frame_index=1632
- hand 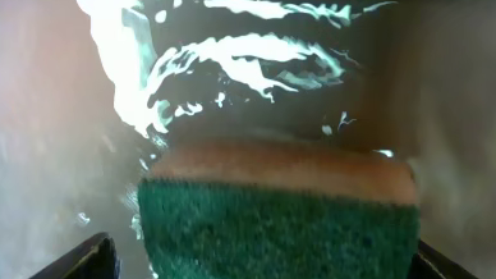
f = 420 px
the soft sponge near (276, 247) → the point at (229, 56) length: 4.5 cm
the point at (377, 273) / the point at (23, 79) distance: 9.9 cm
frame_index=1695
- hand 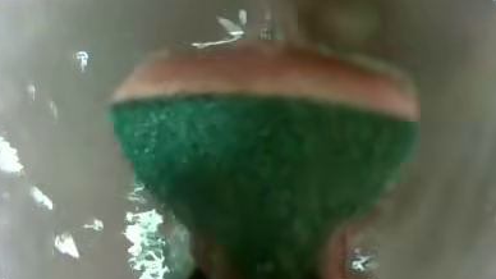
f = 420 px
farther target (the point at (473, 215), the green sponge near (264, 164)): the point at (473, 215)
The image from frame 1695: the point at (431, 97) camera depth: 8.9 cm
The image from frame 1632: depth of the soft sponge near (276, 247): 8.3 cm
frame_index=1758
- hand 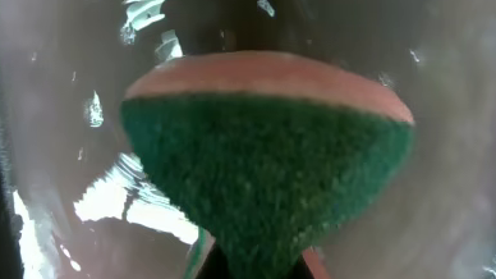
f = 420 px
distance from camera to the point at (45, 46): 12.1 cm
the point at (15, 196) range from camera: 14.2 cm
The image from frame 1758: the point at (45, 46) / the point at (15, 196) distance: 5.4 cm
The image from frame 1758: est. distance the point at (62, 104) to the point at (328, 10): 8.7 cm
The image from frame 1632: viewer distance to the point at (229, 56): 9.8 cm
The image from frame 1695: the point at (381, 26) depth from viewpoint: 8.3 cm
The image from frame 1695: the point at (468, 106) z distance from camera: 8.9 cm
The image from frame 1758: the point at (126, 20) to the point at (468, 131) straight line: 11.5 cm
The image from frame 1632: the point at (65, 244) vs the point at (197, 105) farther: the point at (65, 244)
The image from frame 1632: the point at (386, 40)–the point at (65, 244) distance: 10.5 cm
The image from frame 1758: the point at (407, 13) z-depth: 12.1 cm
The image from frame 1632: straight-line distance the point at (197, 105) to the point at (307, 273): 4.7 cm
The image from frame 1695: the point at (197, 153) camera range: 7.7 cm
